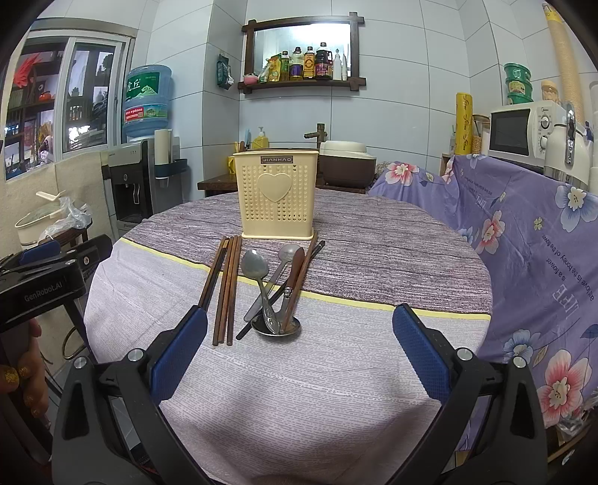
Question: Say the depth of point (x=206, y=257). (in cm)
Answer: roughly 34.2 centimeters

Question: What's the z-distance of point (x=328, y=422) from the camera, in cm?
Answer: roughly 12.4 centimeters

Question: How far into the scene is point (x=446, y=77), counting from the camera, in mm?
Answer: roughly 905 millimeters

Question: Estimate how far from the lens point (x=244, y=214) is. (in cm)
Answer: roughly 40.1 centimeters

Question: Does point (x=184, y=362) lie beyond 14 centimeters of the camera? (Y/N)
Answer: N

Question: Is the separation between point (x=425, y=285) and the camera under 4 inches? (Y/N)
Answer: N

